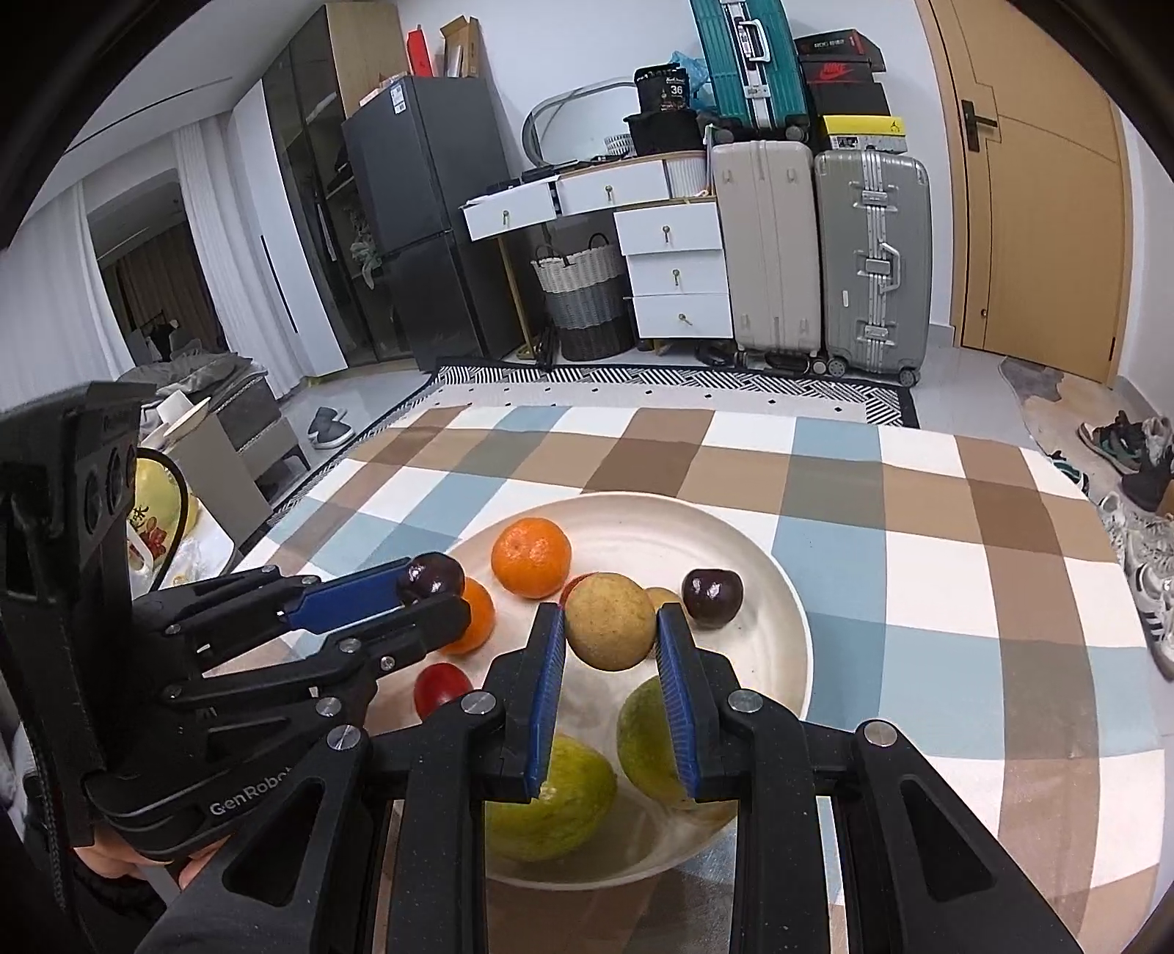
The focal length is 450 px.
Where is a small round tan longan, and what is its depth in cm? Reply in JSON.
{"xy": [609, 610], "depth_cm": 11.8}
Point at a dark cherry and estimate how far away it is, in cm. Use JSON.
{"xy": [711, 594], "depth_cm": 20.3}
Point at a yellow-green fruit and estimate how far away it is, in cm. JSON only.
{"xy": [544, 829], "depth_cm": 11.8}
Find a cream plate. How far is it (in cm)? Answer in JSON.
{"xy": [646, 538], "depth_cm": 26.2}
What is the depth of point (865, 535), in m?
0.24
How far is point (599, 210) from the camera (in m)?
1.53
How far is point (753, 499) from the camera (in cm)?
28.4
